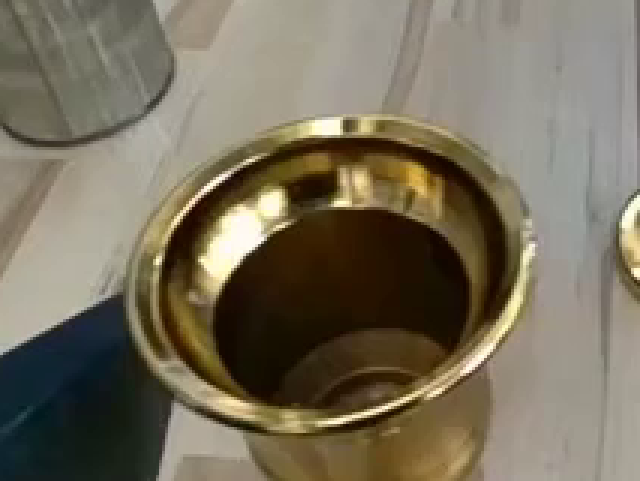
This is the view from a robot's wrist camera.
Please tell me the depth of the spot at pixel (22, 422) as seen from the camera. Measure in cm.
About 7.6 centimeters.
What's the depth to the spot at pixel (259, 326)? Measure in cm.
About 8.7 centimeters.
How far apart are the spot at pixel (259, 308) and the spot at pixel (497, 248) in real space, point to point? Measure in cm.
About 2.3 centimeters.
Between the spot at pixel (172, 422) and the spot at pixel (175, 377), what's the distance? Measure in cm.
About 23.4 centimeters.
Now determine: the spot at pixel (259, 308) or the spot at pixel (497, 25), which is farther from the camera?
The spot at pixel (497, 25).
